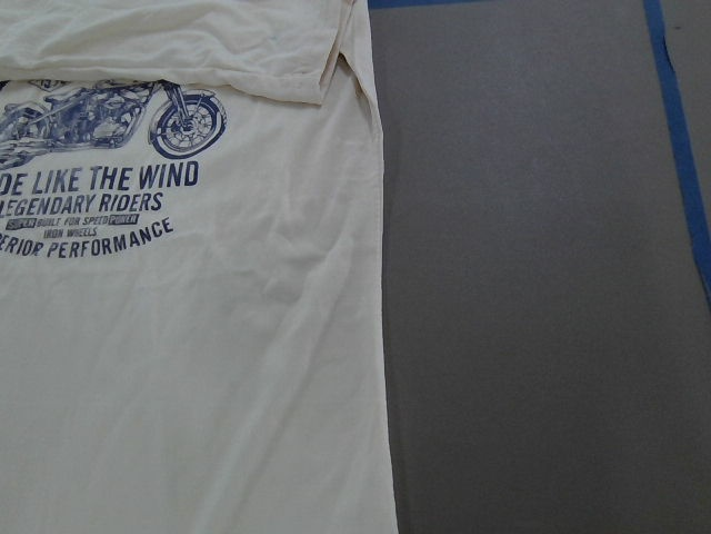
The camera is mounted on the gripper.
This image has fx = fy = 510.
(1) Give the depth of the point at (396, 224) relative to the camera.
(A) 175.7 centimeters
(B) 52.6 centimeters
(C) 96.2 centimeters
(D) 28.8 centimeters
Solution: D
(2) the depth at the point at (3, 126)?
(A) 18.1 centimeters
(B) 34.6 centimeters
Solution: B
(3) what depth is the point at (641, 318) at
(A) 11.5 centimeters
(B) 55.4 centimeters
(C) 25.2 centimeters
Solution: C
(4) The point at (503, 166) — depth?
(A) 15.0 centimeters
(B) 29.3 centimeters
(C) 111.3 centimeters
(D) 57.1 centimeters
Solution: B
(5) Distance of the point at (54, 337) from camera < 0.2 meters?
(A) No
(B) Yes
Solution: A
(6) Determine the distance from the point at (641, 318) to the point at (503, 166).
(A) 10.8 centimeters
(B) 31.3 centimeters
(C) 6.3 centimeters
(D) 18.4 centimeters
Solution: A
